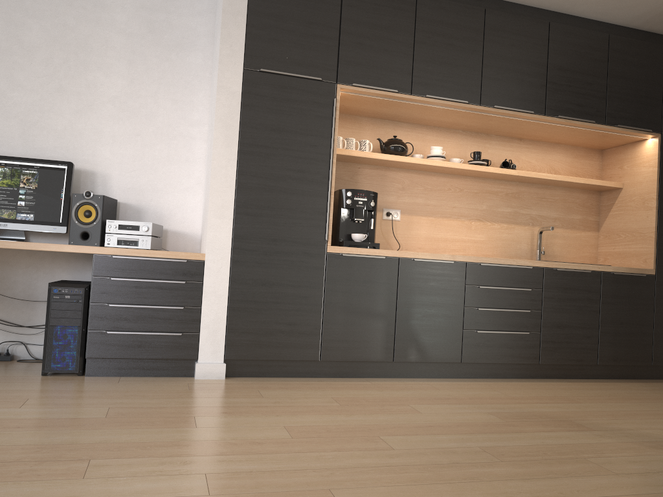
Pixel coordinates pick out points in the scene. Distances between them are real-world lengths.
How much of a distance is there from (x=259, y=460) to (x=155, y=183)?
244 centimetres

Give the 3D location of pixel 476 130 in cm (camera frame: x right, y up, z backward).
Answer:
(115, 94, -458)

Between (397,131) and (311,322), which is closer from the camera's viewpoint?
(311,322)

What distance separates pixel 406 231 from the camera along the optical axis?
4460mm

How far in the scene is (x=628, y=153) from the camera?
15.5ft

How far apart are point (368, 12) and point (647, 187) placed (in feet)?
8.46

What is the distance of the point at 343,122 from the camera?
4334mm

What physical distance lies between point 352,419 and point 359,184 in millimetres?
2097

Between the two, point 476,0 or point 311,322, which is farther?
point 476,0

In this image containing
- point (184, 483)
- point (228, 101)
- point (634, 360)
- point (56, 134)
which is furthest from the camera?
point (634, 360)

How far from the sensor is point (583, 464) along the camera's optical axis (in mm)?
2241

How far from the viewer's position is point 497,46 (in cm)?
404

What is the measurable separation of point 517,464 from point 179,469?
1.25 m

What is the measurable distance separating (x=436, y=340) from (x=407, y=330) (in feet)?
0.72

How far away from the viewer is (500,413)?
300 centimetres

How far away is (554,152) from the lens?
15.9 feet

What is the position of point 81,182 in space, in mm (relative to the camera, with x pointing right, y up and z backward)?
(-1664, 441, -3818)

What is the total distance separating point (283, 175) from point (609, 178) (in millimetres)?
2970

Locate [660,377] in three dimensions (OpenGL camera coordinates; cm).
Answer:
(255, -100, -445)

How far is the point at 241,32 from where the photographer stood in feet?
11.6

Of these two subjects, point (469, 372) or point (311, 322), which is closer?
point (311, 322)

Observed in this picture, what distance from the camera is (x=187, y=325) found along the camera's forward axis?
342cm

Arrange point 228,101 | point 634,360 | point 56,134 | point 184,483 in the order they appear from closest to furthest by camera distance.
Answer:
point 184,483 → point 228,101 → point 56,134 → point 634,360
